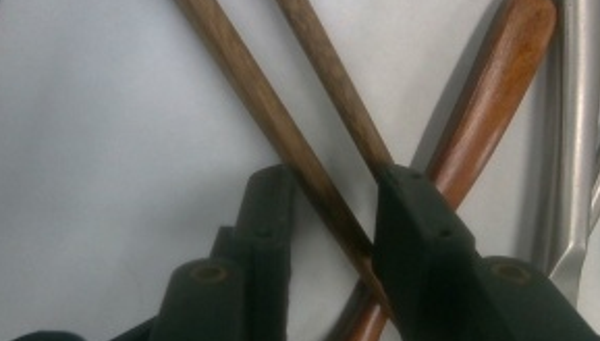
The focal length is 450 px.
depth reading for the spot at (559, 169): 12.8 cm
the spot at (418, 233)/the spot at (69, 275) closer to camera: The spot at (418, 233)
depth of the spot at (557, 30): 12.3 cm
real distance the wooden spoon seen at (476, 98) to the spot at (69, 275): 11.0 cm
